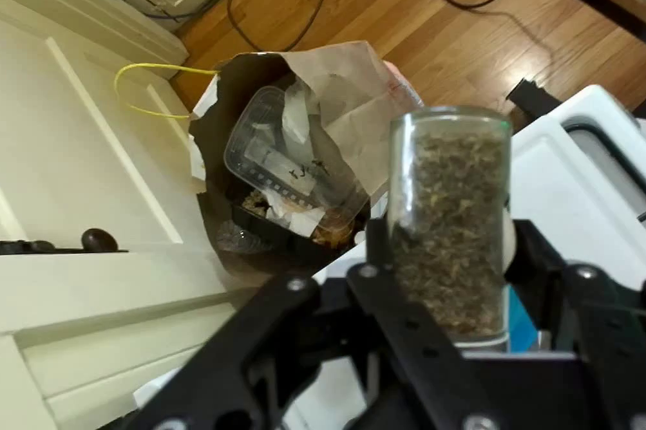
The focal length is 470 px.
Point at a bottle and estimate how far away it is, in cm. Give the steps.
Position in the image: (450, 210)
Opposite edges: (386, 224), (502, 227)
Apparent size = √((502 - 386)² + (227 - 224)²) = 116 px
True size ≈ 3.7 cm
Distance = focal length · true size / apparent size = 470 · 3.7 / 116 = 15.0 cm
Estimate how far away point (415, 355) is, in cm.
8.7
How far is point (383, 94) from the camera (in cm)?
75.3
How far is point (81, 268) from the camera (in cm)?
56.3
